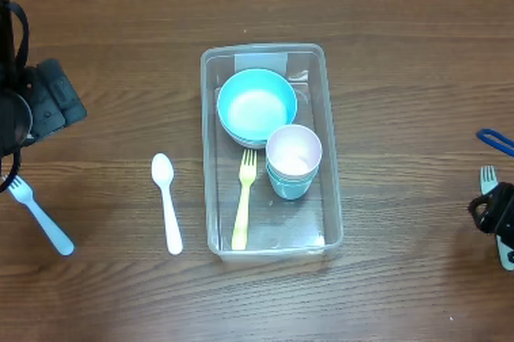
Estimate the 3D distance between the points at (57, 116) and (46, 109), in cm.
1.2
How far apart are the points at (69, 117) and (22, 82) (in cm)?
5.7
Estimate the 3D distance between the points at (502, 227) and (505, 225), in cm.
0.4
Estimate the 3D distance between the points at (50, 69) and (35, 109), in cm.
4.9
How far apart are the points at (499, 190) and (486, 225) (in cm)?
4.7
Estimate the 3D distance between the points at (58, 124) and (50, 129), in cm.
0.9
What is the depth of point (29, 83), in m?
0.602
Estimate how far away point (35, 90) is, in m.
0.603
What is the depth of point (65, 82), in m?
0.627
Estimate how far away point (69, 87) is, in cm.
62.8
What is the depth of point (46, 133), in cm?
60.9
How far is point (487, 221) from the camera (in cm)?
77.3
